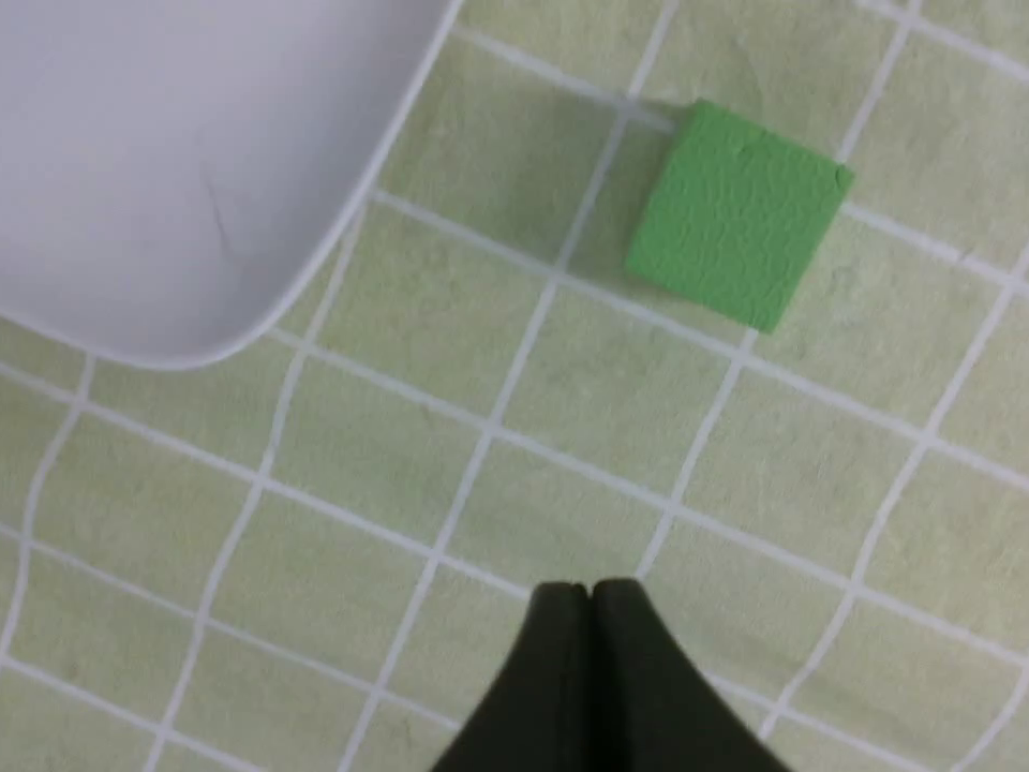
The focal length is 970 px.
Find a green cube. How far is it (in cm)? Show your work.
Position in the image: (746, 196)
Edges: (697, 302), (775, 135)
Size in pixels = √((775 − 697)² + (302 − 135)²) = 184 px
Physical size ≈ 3.4 cm
Depth = focal length × physical size / size in pixels = 970 × 3.4 / 184 = 17.9 cm
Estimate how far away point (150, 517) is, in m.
0.25
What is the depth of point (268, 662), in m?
0.25
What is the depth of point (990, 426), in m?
0.23
